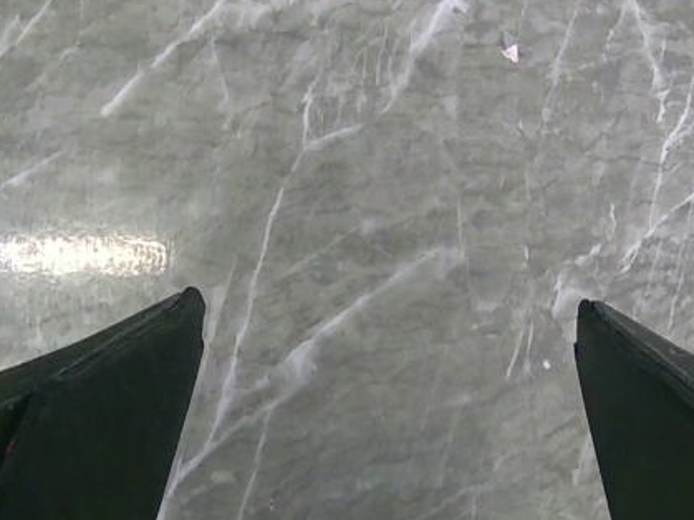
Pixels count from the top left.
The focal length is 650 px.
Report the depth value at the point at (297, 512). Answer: 10.9 in
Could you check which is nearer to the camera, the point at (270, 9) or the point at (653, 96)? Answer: the point at (270, 9)
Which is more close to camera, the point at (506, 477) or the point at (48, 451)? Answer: the point at (48, 451)
